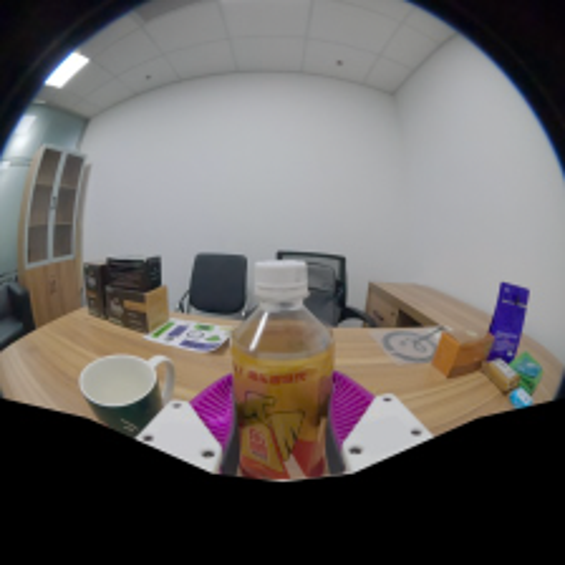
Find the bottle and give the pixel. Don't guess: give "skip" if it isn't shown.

281,379

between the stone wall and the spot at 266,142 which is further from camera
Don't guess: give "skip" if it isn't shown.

skip

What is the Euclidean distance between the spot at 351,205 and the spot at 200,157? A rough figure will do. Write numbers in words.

One hundred thirty-three centimetres.

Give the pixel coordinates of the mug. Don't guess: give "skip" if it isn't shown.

122,389

